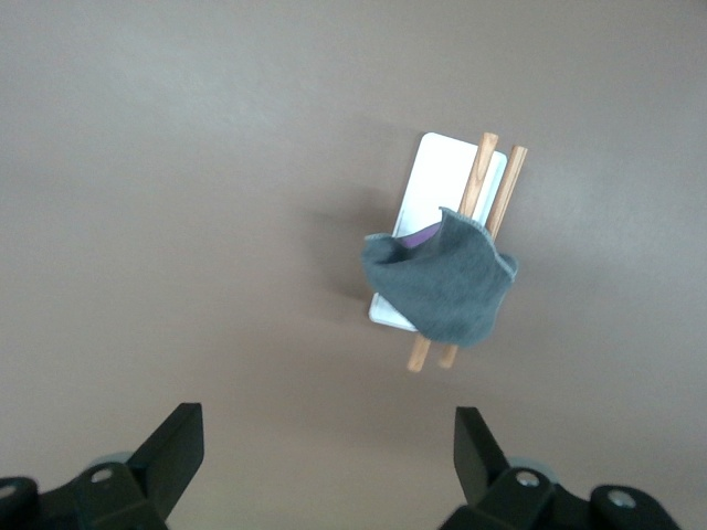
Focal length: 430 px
In the photo, the cloth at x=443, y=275 is found to the right of the gripper.
The approach depth from the fingertips to the cloth is about 239 mm.
In this camera frame, the fingers aim at the cloth once they move up.
